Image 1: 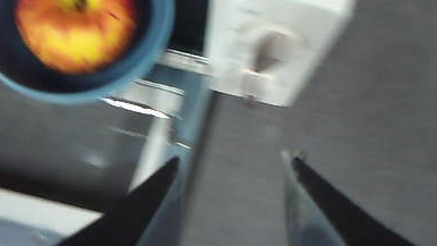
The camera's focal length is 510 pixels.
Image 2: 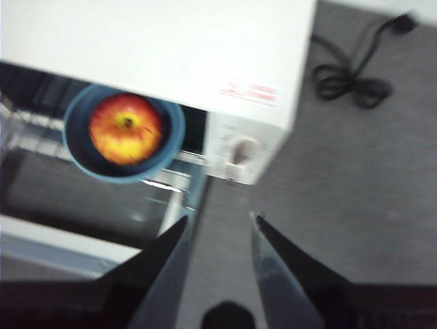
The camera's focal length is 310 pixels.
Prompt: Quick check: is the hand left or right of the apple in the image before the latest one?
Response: right

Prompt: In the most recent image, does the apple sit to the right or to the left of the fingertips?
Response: left

